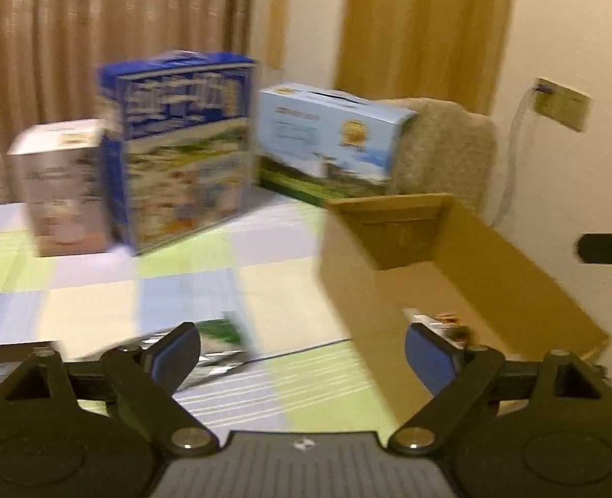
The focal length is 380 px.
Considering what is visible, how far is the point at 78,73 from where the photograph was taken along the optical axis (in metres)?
1.161

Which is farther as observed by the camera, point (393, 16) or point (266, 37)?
point (266, 37)

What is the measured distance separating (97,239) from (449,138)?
802 millimetres

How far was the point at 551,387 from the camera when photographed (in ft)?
0.225

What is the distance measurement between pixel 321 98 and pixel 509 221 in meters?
0.642

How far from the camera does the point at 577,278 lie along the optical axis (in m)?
0.758

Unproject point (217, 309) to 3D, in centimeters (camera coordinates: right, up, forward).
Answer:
(-11.5, -7.9, 48.5)

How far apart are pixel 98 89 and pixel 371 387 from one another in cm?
52.6

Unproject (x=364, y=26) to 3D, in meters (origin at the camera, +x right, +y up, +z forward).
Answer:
(0.123, 0.458, 0.690)

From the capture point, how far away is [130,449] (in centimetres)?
5.4

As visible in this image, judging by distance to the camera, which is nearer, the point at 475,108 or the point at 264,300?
the point at 264,300

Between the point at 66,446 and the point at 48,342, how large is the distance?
442 mm

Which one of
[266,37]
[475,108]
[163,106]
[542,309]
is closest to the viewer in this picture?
[542,309]

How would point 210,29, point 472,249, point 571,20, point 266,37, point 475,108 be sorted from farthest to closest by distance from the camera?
point 210,29
point 266,37
point 475,108
point 571,20
point 472,249

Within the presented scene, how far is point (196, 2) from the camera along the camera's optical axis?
1178 mm

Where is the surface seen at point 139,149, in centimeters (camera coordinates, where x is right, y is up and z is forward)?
(-22.2, 13.1, 46.1)

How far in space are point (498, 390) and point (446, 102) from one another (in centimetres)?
89.6

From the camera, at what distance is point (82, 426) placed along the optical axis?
0.187 feet

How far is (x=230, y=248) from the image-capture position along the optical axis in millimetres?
593

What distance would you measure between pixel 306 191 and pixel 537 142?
61.5cm

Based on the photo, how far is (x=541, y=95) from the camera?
76.5cm

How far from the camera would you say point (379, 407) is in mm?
385

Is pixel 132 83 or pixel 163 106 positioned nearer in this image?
pixel 132 83
